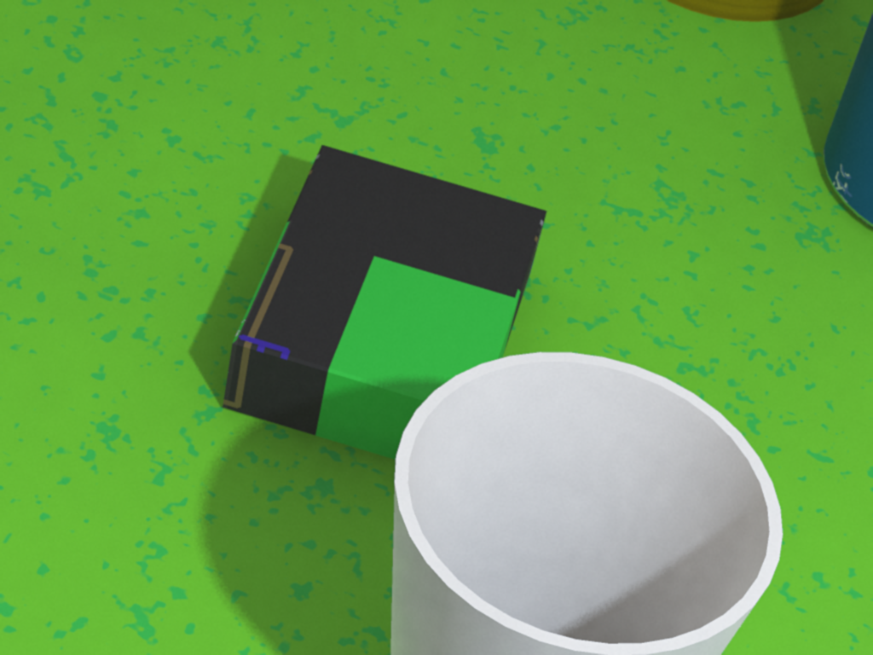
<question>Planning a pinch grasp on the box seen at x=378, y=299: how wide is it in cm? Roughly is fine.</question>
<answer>around 7 centimeters</answer>
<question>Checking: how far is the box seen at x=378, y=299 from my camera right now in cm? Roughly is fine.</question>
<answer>around 69 centimeters</answer>
